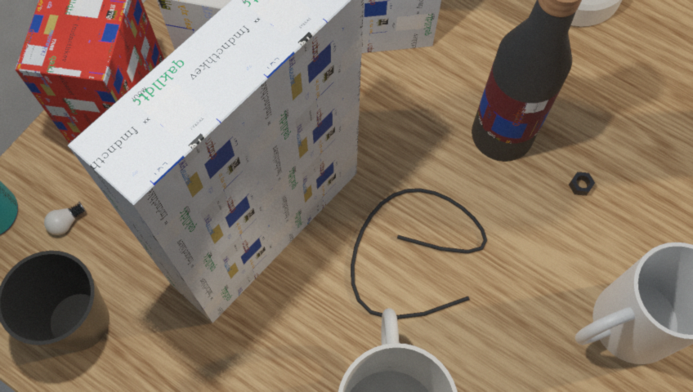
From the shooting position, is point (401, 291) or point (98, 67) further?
point (401, 291)

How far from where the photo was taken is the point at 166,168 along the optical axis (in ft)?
1.43

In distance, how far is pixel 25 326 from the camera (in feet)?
2.10

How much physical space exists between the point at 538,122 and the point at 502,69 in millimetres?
78

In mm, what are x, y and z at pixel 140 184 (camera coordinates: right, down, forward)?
(-112, -6, 433)

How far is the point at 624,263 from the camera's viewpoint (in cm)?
71.6

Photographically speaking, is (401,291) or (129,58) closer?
(129,58)

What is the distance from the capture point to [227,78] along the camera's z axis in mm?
459

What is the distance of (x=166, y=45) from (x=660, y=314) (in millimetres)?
534

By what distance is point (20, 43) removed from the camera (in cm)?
112.7

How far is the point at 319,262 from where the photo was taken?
0.71m

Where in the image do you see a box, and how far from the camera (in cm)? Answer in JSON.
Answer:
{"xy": [86, 58], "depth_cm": 60.6}

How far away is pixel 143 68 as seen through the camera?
686mm

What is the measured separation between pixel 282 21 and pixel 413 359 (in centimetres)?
28.3

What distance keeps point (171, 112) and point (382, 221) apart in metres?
0.32

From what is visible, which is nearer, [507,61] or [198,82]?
[198,82]

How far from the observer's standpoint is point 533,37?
1.947 ft

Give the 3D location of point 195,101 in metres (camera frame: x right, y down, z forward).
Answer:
(-0.086, -0.054, 0.453)

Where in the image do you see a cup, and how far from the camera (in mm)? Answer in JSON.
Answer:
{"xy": [53, 302], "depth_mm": 688}
